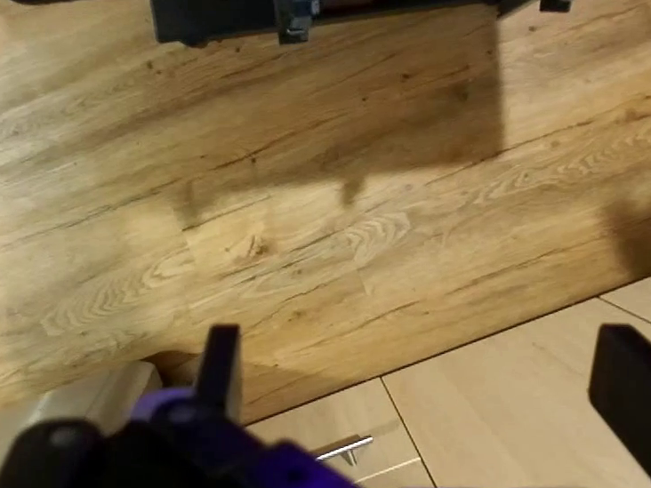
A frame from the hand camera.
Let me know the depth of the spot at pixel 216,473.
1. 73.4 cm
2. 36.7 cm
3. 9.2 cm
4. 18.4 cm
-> 3.
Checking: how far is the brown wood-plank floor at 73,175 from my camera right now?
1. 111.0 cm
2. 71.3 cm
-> 1.
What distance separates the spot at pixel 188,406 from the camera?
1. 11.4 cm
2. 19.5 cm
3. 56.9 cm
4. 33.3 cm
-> 1.
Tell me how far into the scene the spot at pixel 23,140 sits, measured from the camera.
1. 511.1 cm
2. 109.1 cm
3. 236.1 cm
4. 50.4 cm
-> 2.
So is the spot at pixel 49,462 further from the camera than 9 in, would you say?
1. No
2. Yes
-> 1.
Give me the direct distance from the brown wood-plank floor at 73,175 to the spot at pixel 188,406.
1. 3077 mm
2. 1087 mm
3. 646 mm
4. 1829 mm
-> 2.
